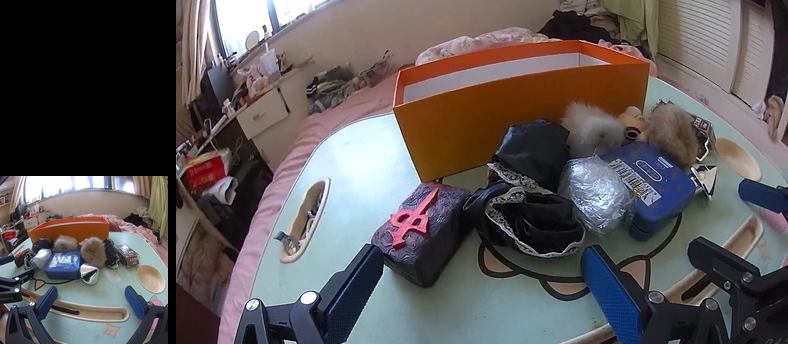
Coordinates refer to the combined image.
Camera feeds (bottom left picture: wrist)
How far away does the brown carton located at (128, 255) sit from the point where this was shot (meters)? That's 0.135 m.
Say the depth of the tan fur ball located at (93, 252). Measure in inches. I'd say 5.1 in.
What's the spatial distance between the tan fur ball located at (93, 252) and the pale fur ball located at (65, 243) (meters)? Somewhere around 0.074 m.
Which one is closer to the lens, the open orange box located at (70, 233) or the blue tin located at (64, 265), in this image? The blue tin sits closer.
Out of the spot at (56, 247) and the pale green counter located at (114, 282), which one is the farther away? The spot at (56, 247), by depth.
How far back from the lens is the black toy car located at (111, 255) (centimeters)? Roughly 13.8 cm.
